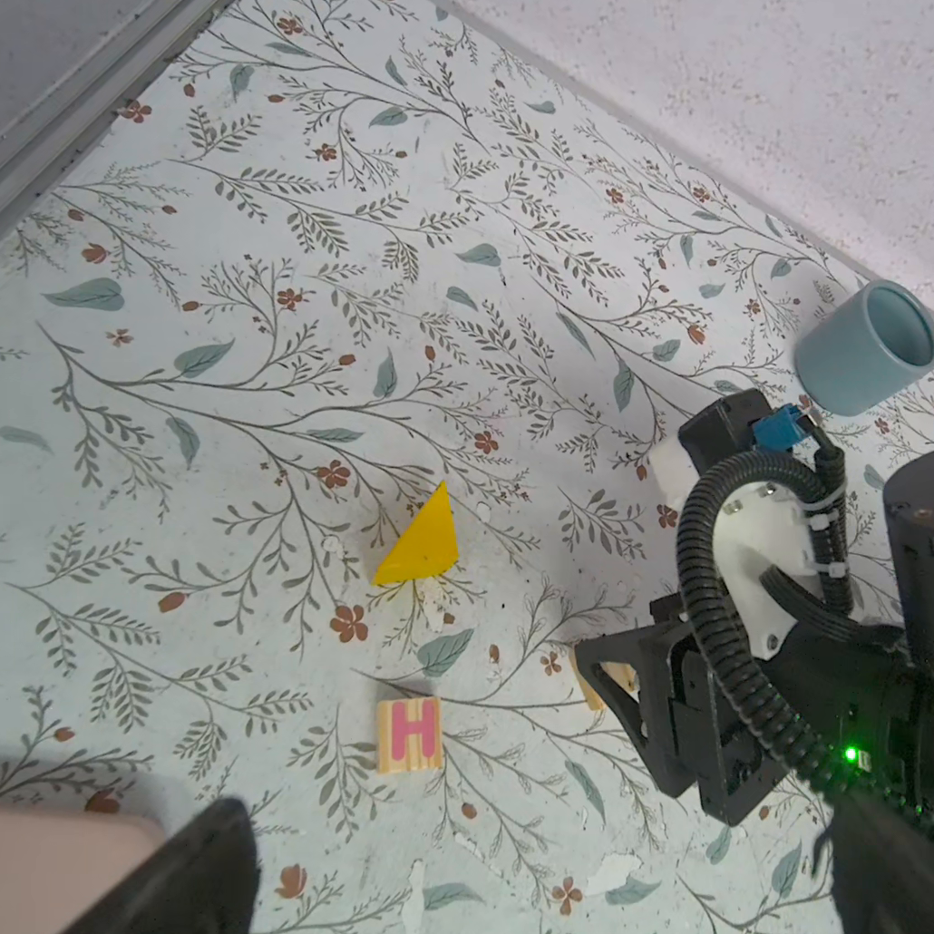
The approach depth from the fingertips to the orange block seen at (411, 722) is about 5.9in.
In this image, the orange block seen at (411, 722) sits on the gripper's left.
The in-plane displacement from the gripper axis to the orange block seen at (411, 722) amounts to 2.5in to the left and 5.4in down.
